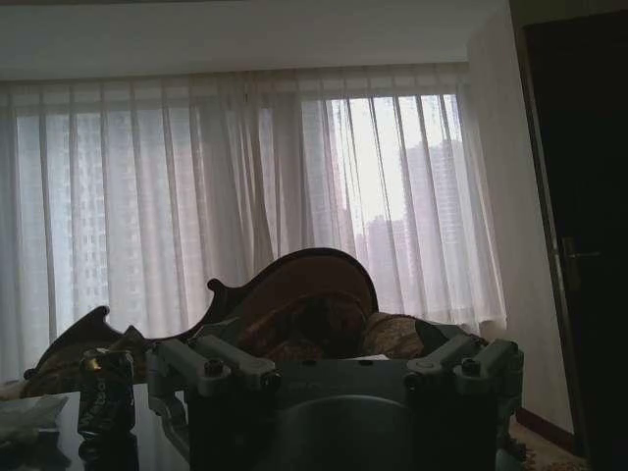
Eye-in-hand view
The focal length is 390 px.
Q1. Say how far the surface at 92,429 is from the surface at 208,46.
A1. 7.0 ft

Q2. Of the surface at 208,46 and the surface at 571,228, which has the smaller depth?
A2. the surface at 571,228

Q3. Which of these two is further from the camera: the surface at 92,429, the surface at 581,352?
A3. the surface at 581,352

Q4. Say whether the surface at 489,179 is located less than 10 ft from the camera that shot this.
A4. yes

